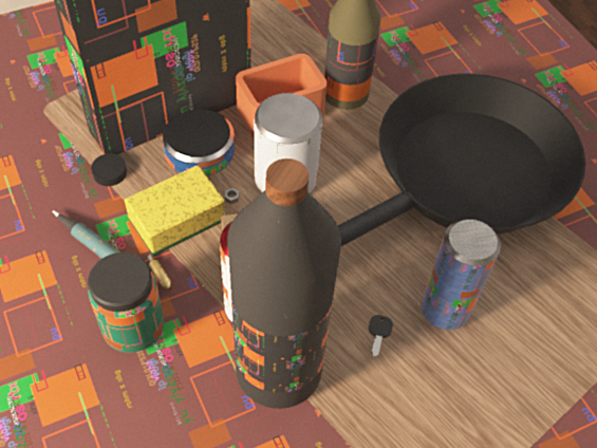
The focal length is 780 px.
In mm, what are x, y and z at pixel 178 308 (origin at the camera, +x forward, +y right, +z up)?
(828, -129, -90)

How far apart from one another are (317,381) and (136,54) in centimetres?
40.0

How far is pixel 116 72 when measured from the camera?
0.851 meters

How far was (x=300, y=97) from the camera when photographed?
86.1 centimetres

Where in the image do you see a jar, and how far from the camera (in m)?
[126, 302], 0.717 m

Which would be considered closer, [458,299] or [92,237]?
[458,299]

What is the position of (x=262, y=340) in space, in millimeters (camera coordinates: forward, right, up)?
(652, -30, -98)

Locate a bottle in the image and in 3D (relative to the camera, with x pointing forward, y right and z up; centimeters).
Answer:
(352, 42), at (91.5, 6.3, 21.1)

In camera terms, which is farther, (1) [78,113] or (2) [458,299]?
(1) [78,113]

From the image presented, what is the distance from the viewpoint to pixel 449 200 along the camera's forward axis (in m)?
0.921

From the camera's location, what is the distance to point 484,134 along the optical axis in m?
0.983

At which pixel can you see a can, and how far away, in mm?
(199,142), 917 mm

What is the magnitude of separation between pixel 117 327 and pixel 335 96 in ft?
1.384

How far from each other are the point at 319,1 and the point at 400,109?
0.261 meters

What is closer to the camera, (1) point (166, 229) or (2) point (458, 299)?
(2) point (458, 299)

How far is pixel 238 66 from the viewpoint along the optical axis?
95.1cm

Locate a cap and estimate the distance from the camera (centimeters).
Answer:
[109,169], 91.7 centimeters

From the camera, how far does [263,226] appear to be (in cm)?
56.0

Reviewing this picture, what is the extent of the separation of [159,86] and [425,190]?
0.335 m

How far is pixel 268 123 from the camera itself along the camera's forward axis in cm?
83.7

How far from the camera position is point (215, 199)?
86.3 cm
